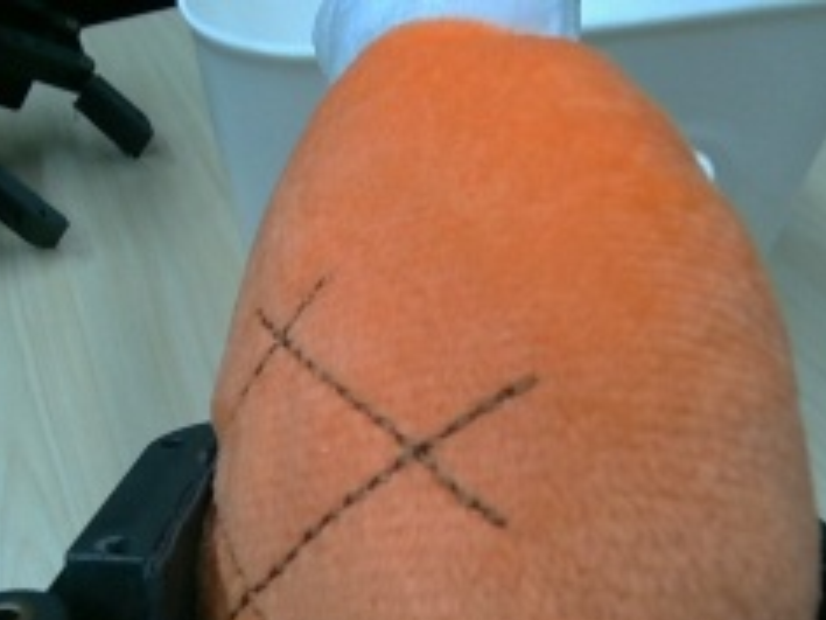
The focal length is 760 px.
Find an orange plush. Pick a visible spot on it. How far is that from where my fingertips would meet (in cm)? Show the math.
Where the fingertips would meet: at (416, 464), depth ≈ 11.2 cm
Orange plush: at (491, 474), depth ≈ 6.0 cm
Forward = object depth - fingertip depth = 6.0 - 11.2 = -5.2 cm
Right of the fingertips ≈ 0.2 cm
Down from the fingertips ≈ -0.2 cm
Total distance = √(forward² + right² + down²) = √((-5.2)² + 0.2² + (-0.2)²) = 5.2 cm
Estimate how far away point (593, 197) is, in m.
0.066
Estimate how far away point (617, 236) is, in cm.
6.4
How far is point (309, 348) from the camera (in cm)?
7.2
